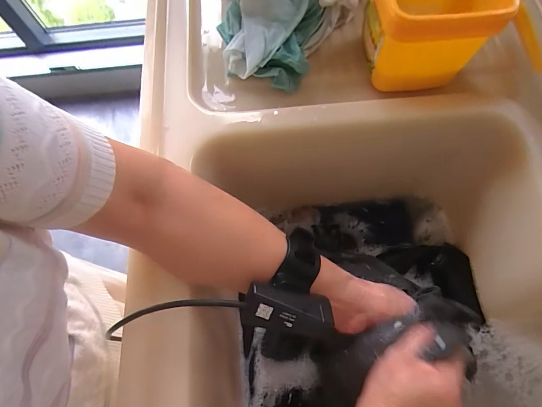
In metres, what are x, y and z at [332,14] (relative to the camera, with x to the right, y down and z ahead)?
(0.074, -0.224, 0.405)

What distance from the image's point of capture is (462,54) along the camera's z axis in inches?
13.32

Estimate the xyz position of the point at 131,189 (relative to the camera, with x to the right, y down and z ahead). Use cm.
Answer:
(-10.1, -1.0, 25.2)

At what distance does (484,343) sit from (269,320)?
0.312 m

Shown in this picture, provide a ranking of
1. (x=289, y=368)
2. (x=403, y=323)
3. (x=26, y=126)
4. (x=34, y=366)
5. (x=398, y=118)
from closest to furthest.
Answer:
(x=26, y=126) → (x=34, y=366) → (x=403, y=323) → (x=398, y=118) → (x=289, y=368)

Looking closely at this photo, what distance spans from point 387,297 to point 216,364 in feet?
0.696

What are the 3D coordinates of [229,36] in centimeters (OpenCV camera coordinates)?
(-4.6, -18.8, 39.1)

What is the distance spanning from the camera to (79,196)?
0.210 meters

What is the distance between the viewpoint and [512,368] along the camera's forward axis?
1.280 ft

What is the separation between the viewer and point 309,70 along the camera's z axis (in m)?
0.400

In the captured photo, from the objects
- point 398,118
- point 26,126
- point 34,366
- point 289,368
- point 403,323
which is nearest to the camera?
point 26,126

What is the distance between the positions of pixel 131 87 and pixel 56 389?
1374 mm

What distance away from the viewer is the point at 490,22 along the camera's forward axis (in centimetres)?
30.1

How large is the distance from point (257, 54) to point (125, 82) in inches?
47.10

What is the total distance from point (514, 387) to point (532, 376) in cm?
2.8

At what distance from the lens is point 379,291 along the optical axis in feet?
1.078

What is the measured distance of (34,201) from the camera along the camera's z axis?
0.638 ft

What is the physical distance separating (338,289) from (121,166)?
216mm

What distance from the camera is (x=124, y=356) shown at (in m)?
0.288

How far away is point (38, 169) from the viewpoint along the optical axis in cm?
18.8

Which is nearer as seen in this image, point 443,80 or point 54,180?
point 54,180

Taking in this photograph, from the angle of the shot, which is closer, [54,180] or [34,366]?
[54,180]

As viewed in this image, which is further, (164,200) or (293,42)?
(293,42)
